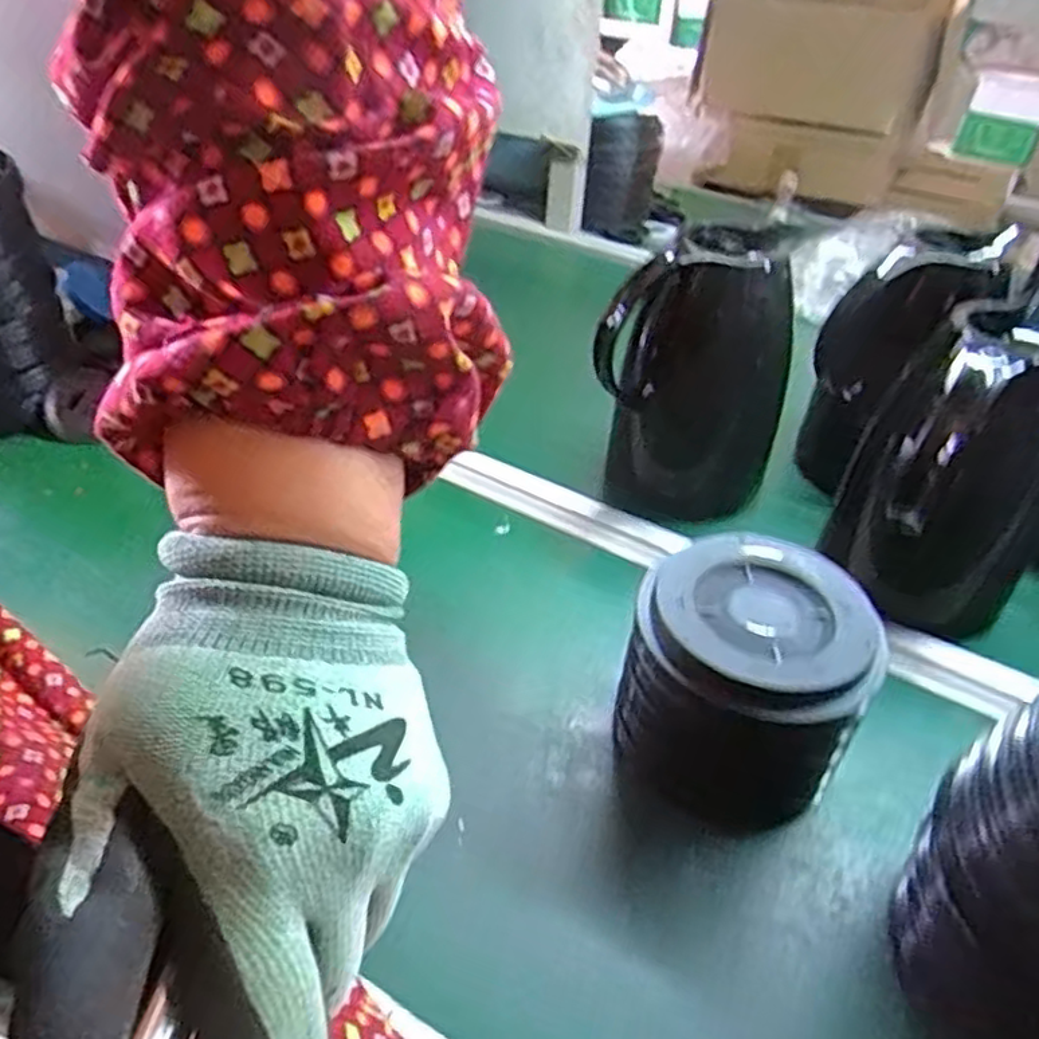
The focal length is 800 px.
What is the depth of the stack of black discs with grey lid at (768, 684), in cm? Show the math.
Endpoints: (749, 533), (749, 834)
Real span ≈ 16.0 cm
Span in pixels = 834 − 533 = 301 px
Depth = focal length × real span ÷ span in pixels = 800 × 16.0 ÷ 301 = 42.5 cm
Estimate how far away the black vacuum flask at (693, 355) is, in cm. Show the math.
Endpoints: (693, 225), (693, 524)
Real span ≈ 23.2 cm
Span in pixels = 524 − 225 = 299 px
Depth = focal length × real span ÷ span in pixels = 800 × 23.2 ÷ 299 = 62.1 cm
